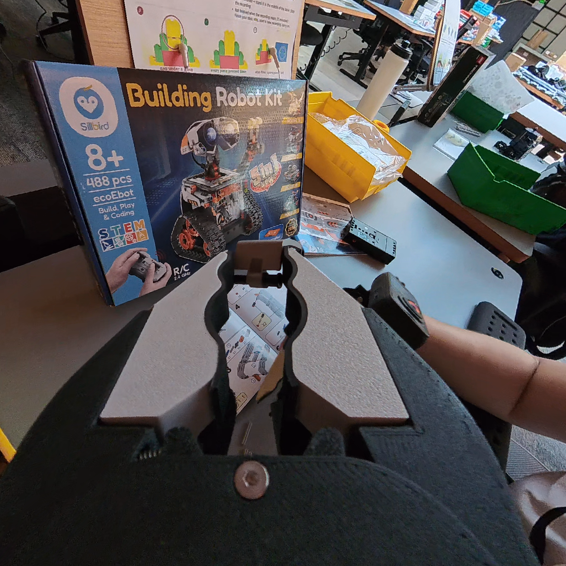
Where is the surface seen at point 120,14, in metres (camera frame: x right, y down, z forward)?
(-0.163, -0.266, 0.267)

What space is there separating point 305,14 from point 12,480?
2819 mm

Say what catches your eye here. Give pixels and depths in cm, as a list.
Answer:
- blue robot kit box (177, 172): 30.4 cm
- plastic bag (367, 140): 73.1 cm
- green bin (497, 187): 82.3 cm
- black module (369, 241): 58.0 cm

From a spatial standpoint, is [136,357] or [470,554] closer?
[470,554]

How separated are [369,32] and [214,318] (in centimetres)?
533.8

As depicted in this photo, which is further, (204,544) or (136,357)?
(136,357)

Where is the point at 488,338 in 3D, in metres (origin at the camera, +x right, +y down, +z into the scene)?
(0.289, 0.078, 0.442)

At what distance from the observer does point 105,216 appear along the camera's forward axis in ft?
0.879

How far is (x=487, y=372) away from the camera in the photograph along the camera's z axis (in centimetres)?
42.3

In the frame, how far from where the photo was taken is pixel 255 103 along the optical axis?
1.127 feet

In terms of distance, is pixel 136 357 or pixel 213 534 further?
pixel 136 357

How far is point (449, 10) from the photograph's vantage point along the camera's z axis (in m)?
1.145

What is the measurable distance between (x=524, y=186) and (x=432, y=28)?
4424mm

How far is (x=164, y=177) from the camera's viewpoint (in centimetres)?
29.5

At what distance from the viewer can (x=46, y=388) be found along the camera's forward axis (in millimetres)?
266

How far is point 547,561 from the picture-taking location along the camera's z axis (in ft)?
0.922

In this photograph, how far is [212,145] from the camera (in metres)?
0.323

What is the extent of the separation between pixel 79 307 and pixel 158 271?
3.94 inches
